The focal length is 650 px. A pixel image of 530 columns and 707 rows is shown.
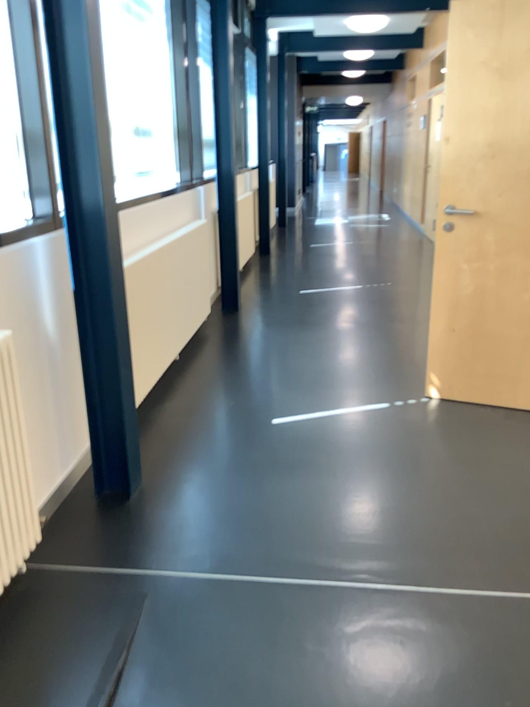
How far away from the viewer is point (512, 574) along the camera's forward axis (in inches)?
85.7

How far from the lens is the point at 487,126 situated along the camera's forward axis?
3.18 meters

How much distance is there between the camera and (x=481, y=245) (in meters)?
3.35

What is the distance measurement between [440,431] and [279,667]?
5.75 feet

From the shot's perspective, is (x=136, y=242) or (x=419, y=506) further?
(x=136, y=242)

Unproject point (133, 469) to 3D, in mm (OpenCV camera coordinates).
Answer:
(-545, 478, 2695)

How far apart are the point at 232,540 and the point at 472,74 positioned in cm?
243

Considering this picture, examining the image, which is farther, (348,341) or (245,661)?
(348,341)

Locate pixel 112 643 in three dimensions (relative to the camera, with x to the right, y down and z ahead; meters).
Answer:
(-0.45, 0.85, 1.91)

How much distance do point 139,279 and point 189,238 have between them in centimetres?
123

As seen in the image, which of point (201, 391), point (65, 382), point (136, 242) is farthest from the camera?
point (201, 391)

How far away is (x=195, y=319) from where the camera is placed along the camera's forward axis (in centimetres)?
477

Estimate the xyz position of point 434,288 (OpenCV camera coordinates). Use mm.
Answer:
(908, -346, 3507)

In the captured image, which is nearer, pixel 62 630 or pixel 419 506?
pixel 62 630

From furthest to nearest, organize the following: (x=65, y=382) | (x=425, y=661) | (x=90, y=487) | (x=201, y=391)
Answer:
(x=201, y=391)
(x=90, y=487)
(x=65, y=382)
(x=425, y=661)

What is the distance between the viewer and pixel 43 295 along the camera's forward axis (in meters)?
2.44

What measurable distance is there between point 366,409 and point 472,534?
4.10ft

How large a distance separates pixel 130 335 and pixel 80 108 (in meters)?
1.25

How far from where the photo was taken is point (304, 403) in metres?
3.69

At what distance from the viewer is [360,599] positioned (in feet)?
6.83

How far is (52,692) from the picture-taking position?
173 cm

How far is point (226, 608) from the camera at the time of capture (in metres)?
2.06

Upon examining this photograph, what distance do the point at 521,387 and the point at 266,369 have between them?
1.55m
